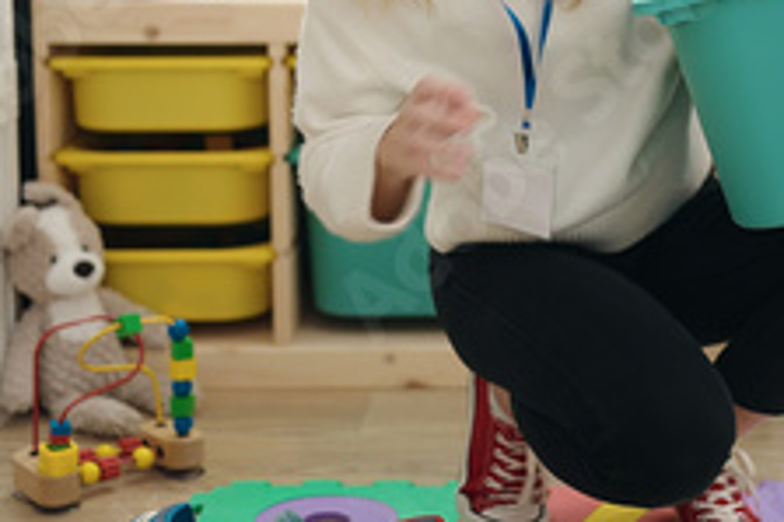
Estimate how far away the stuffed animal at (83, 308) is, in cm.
253.3
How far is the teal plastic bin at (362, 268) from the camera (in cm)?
269.9
